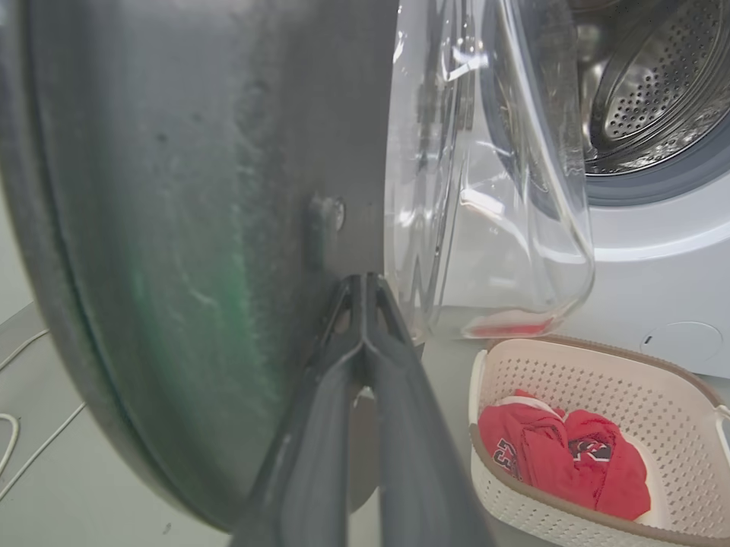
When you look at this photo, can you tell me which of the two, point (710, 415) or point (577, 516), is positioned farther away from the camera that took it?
Point (710, 415).
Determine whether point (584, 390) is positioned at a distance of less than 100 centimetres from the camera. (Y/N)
Y.
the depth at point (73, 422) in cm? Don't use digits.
Sixty-six centimetres.
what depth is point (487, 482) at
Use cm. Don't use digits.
Forty-one centimetres.
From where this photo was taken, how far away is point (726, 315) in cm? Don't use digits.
Fifty-four centimetres.
